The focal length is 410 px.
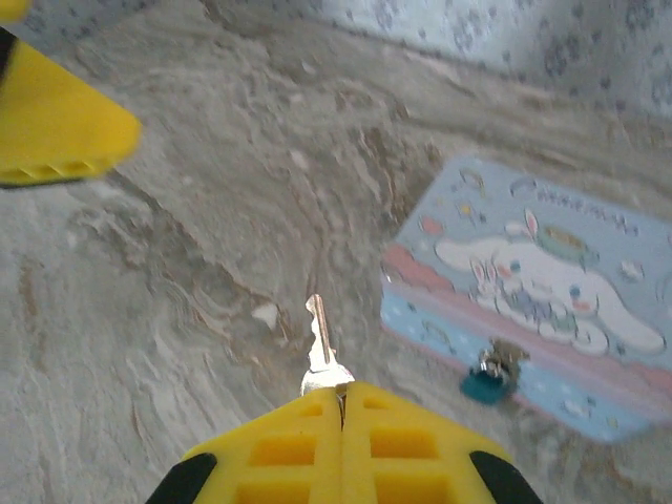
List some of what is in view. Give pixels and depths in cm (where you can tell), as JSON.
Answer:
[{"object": "bench", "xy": [146, 314], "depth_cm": 31.9}, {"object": "padlock", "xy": [490, 377], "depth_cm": 24.9}, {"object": "cartoon-dog box", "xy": [547, 273], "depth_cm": 24.1}, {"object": "key", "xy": [319, 342]}]

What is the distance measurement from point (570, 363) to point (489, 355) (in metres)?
0.045

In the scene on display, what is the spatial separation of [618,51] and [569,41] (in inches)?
2.00

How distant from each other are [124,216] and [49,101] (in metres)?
0.238

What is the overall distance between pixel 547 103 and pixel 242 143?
13.80 inches

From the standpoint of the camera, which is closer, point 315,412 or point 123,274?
point 315,412

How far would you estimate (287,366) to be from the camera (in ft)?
0.952

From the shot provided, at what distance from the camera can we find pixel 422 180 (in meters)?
0.399

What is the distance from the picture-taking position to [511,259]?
24.8 cm

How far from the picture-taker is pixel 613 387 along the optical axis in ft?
0.662

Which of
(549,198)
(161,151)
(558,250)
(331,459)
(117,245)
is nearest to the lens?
(331,459)

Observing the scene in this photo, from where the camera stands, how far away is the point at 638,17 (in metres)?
0.408

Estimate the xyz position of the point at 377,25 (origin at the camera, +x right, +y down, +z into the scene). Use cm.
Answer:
(5.6, -31.9, 57.3)

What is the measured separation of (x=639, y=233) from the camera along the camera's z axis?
255mm

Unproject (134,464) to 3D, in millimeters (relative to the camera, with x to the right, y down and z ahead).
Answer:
(-127, 133, 255)

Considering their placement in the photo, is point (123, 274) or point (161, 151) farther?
point (161, 151)

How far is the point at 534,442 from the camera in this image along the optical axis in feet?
0.837

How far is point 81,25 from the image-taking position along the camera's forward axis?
0.652 m
